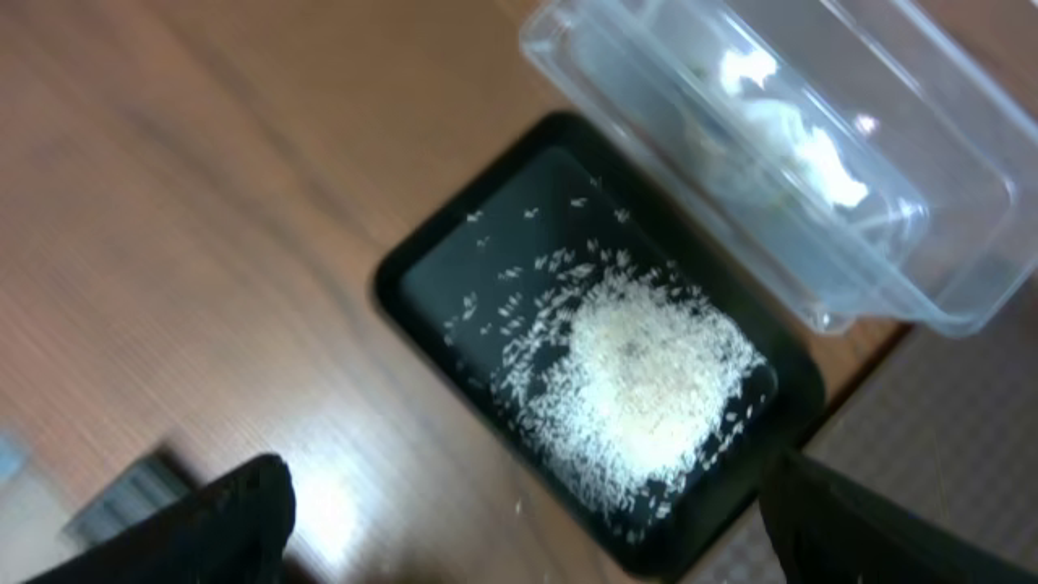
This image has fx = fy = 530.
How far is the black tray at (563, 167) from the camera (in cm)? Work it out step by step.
Real span ≈ 20.1 cm
Edge pixels: (506, 442), (708, 252)
Span in pixels = √((708 − 506)² + (442 − 252)²) = 277 px
Depth = focal length × real span ÷ span in pixels = 530 × 20.1 ÷ 277 = 38.5 cm
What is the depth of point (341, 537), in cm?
34.7
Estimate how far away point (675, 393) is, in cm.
37.2
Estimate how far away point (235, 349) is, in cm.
35.2
